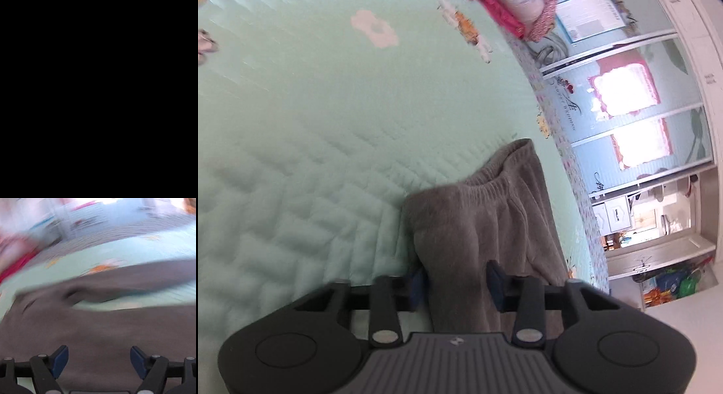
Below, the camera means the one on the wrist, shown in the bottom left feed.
[request] Of the spot at pixel x=56, y=203 and the spot at pixel x=126, y=343, which has the smaller depth?
[reply] the spot at pixel x=126, y=343
[request] Figure out whether the spot at pixel x=133, y=232 or the spot at pixel x=191, y=329 is nearer the camera.
[reply] the spot at pixel x=191, y=329
[request] Which object has the greater depth, the spot at pixel x=194, y=302 or the spot at pixel x=151, y=231?
[reply] the spot at pixel x=151, y=231
[request] For this image, determine the depth of the spot at pixel x=179, y=277. Roughly is fine.
[reply] 33 centimetres
